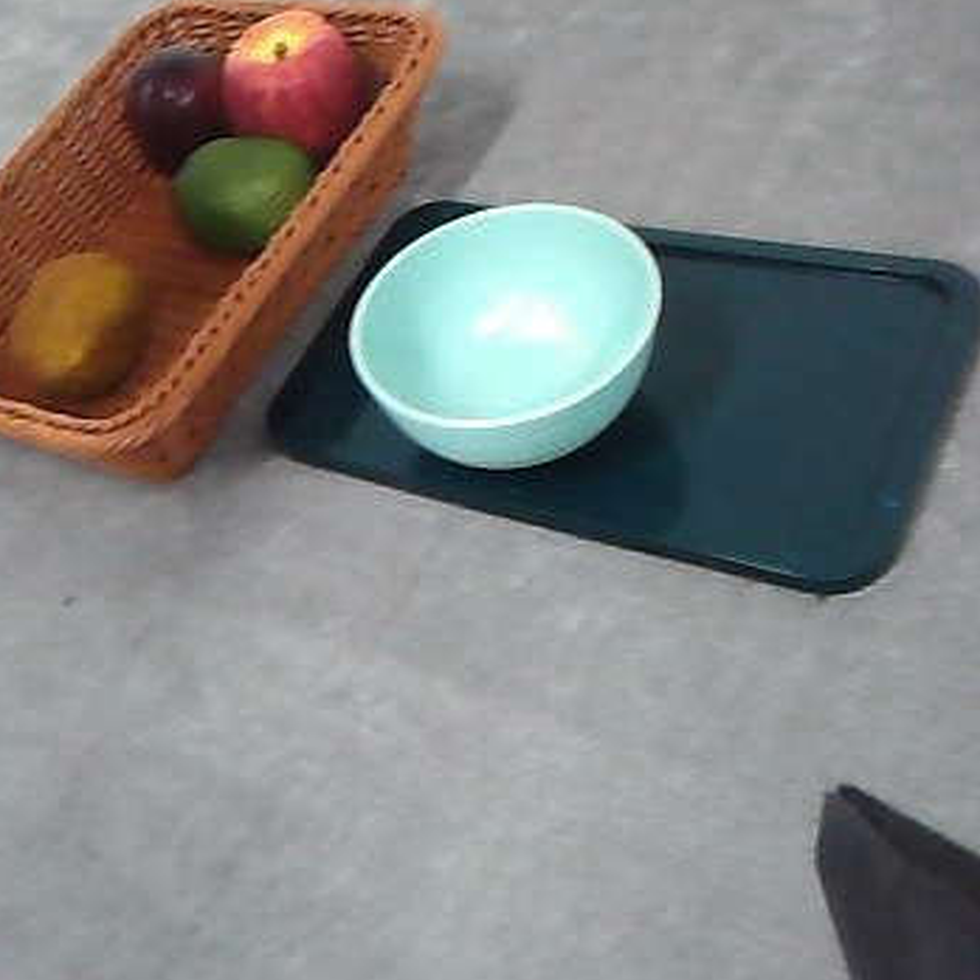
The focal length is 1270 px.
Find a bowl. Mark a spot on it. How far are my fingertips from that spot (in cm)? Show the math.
Where the fingertips would meet: at (362, 831), depth ≈ 12.3 cm
Bowl: at (502, 339), depth ≈ 54.3 cm
Ahead = object depth − fingertip depth = 54.3 − 12.3 = 42.0 cm
Right of the fingertips ≈ 6.3 cm
Down from the fingertips ≈ -11.0 cm
Distance = √(ahead² + right² + down²) = √(42.0² + 6.3² + (-11.0)²) = 43.9 cm
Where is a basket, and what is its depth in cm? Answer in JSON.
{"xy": [77, 190], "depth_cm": 65.9}
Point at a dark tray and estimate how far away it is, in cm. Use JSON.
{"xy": [770, 446], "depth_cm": 48.7}
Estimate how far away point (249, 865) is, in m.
0.444
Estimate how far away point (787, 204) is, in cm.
56.5
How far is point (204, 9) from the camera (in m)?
0.678
